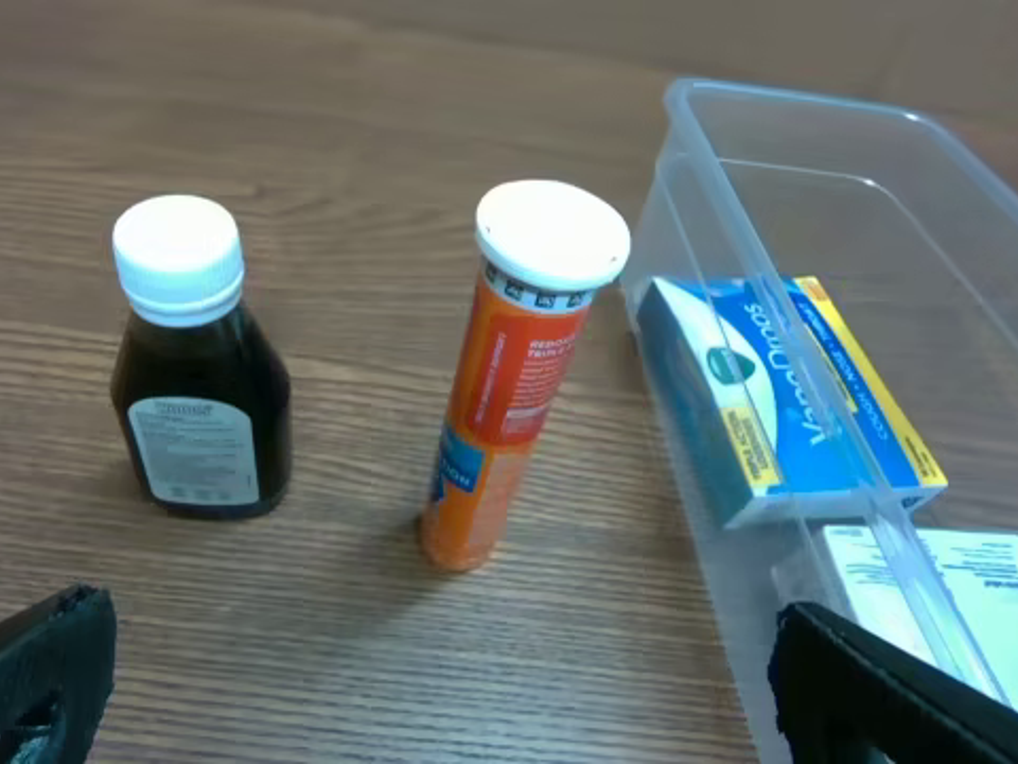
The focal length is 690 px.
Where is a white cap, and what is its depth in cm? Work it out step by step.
Position in the image: (177, 240)
Endpoints: (178, 196), (178, 325)
Apparent span = 325 - 196 = 129 px
Actual span ≈ 3.3 cm
Distance from the camera = focal length × actual span / apparent span = 690 × 3.3 / 129 = 17.7 cm
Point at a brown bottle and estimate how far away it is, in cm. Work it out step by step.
Position in the image: (200, 378)
Endpoints: (119, 356), (278, 356)
Apparent span = 278 - 119 = 159 px
Actual span ≈ 4.3 cm
Distance from the camera = focal length × actual span / apparent span = 690 × 4.3 / 159 = 18.7 cm
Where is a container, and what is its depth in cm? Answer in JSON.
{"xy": [554, 236], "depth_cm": 14.4}
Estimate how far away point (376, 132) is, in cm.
42.6
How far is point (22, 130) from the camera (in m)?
0.377
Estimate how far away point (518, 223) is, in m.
0.145
